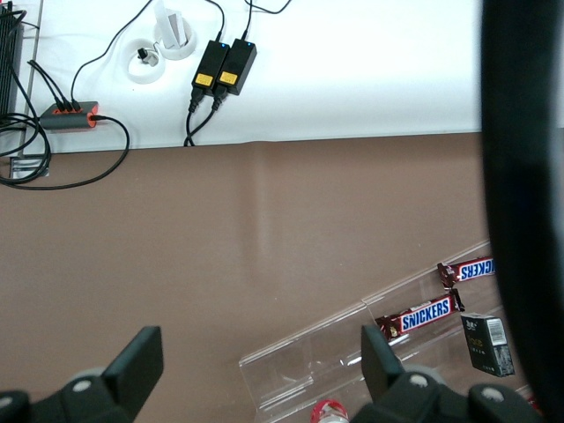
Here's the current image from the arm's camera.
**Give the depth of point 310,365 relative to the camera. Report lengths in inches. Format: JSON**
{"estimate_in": 21.4}

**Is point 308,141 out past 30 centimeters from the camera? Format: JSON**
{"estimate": true}

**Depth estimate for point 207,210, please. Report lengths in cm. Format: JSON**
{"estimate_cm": 62.0}

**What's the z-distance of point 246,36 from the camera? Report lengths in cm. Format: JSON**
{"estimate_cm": 69.5}

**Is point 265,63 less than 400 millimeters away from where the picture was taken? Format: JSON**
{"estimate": false}

